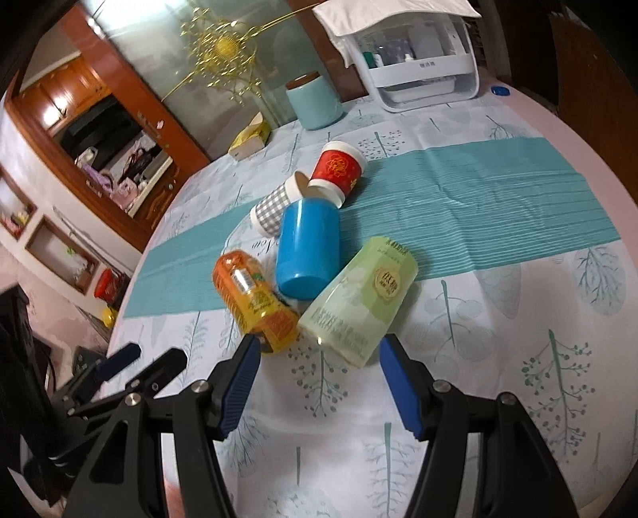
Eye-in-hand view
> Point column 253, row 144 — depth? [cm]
It's 57.7 centimeters away.
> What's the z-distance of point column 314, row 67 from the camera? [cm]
Somewhere near 52.0 centimeters.
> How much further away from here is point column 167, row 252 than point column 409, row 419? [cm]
About 44.6 centimeters.
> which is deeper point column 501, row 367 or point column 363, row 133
Point column 363, row 133 is the farther one.
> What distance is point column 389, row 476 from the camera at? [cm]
Roughly 14.2 centimeters from the viewpoint.
